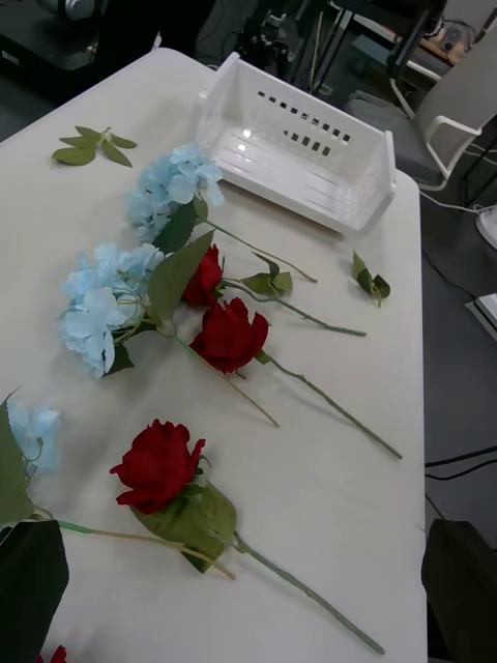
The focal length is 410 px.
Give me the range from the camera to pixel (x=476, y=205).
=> About 290.3 cm.
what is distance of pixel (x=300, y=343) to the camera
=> Close to 57.2 cm.
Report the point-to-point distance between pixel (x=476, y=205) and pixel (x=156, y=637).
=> Roughly 331.4 cm.
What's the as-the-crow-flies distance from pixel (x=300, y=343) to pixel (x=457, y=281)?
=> The distance is about 205.5 cm.
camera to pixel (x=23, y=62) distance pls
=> 179.9 cm, roughly.
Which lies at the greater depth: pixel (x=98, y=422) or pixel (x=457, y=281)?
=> Pixel (x=457, y=281) sits farther back.
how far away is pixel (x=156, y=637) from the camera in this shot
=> About 33.0 cm from the camera.
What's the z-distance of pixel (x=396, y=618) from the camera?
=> Around 40.4 cm.
